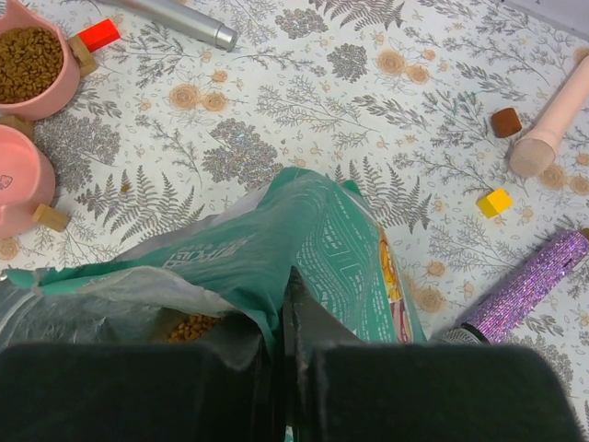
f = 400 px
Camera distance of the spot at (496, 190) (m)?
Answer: Roughly 0.52 metres from the viewpoint.
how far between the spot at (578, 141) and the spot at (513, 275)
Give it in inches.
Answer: Just about 9 inches.
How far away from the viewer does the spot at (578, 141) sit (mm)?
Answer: I'd estimate 551 millimetres.
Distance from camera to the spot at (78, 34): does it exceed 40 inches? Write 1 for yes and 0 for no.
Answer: 0
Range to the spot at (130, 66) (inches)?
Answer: Depth: 21 inches.
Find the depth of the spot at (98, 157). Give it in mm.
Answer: Depth: 495 millimetres.
